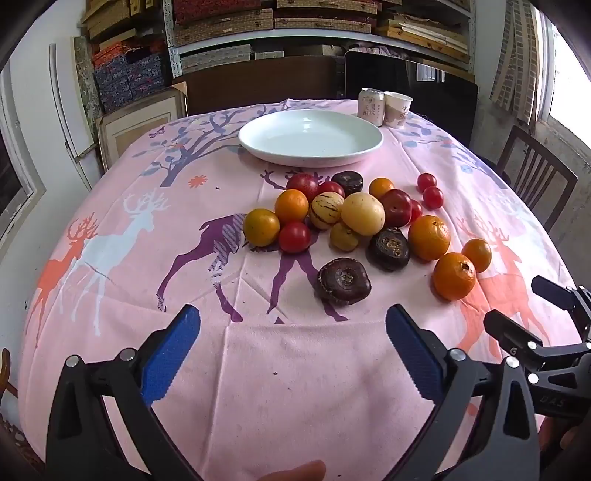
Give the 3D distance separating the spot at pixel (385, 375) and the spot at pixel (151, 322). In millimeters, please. 203 mm
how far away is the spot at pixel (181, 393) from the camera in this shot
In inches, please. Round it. 5 in
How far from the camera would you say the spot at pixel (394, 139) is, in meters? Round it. 0.41 m
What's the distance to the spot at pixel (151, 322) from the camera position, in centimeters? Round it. 17 cm
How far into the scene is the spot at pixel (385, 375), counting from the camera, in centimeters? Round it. 14 cm
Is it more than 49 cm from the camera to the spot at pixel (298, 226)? no
